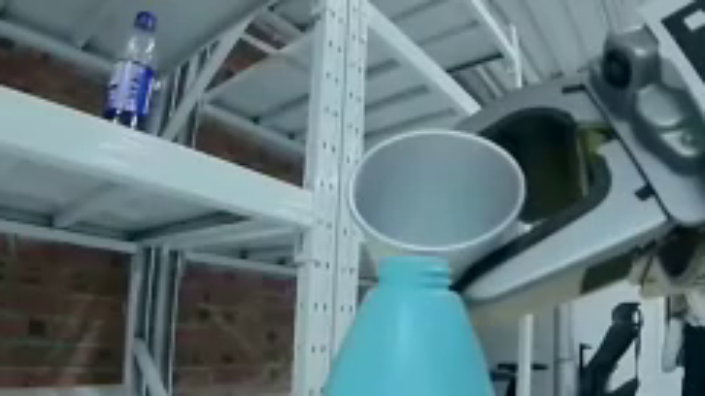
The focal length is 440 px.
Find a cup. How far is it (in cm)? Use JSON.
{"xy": [435, 190], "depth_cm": 20.9}
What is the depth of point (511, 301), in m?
0.171
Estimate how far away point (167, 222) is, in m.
0.806
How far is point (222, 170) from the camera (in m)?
0.500
